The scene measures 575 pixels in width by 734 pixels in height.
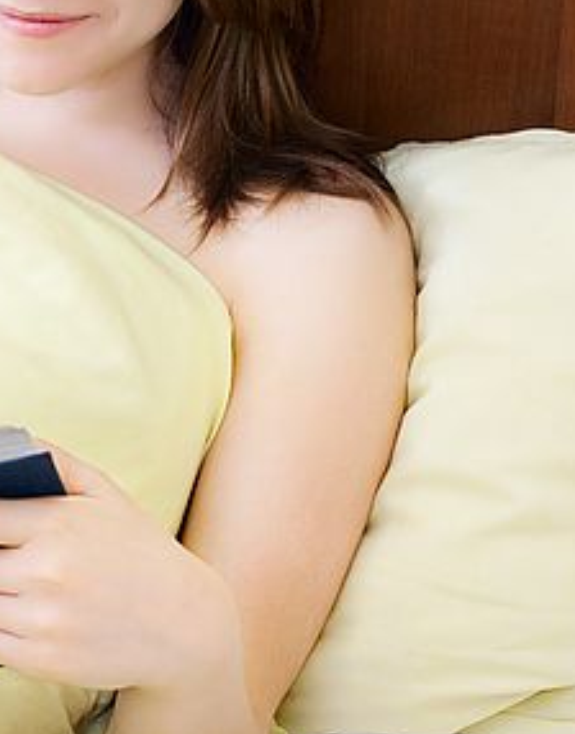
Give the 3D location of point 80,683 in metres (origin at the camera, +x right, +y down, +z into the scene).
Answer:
(-0.11, 0.16, 1.11)

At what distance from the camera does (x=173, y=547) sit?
3.69ft

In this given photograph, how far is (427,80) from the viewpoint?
159 centimetres

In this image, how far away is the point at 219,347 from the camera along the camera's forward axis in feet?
4.49

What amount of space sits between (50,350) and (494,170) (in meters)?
0.35

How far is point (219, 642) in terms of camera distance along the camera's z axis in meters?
1.16

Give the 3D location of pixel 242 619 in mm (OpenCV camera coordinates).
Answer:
(-27, 149, 1273)

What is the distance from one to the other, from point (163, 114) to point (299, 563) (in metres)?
0.39

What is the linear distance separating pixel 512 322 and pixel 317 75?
0.32m

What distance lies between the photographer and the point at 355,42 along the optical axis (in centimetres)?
161

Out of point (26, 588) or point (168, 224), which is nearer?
point (26, 588)

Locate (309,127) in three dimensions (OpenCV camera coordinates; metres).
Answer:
(0.02, -0.17, 1.53)

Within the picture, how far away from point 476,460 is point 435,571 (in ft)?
0.25

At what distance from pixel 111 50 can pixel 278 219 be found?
16cm

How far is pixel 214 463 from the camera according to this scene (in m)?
1.35

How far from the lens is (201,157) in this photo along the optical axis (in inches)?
58.7

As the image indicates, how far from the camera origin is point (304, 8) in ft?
5.14

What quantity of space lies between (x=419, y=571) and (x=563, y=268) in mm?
220

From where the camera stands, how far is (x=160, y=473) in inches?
52.3

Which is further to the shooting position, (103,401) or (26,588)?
(103,401)

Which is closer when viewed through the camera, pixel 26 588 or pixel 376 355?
pixel 26 588
